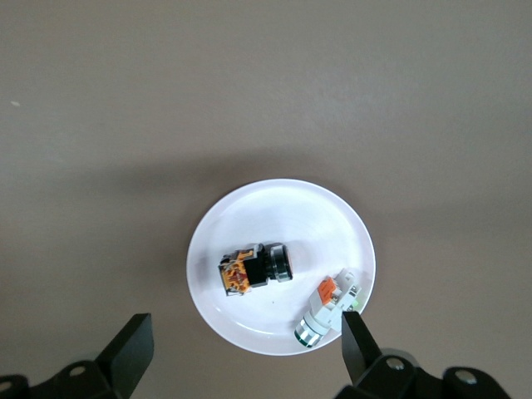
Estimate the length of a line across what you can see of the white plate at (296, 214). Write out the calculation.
Real span: about 18.5 cm
Edge pixels: (186, 267), (374, 267)
Span in the image = 374 - 186 = 188 px
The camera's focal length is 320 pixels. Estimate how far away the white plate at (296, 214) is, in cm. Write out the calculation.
Depth = focal length * real span / span in the image = 320 * 18.5 / 188 = 31.5 cm
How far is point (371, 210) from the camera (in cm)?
32.2
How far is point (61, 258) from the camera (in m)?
0.33
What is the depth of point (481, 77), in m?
0.30
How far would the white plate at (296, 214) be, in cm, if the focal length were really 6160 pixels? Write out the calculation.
Depth = focal length * real span / span in the image = 6160 * 18.5 / 188 = 606.2 cm
